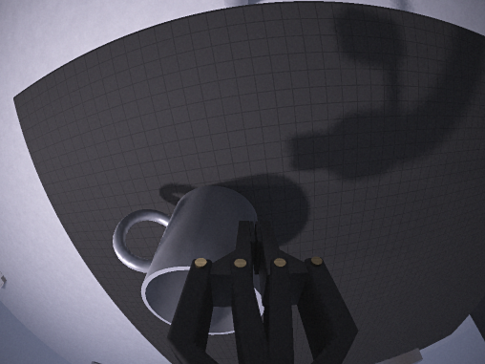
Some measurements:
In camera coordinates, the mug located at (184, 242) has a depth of 0.14 metres.
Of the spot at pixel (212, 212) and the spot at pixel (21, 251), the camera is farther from the spot at pixel (21, 251).
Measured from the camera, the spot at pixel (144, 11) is 0.69 metres away.
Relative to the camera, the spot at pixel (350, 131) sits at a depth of 0.18 metres.
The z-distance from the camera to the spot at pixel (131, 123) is 0.18 metres.
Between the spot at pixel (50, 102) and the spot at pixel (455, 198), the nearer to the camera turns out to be the spot at pixel (50, 102).
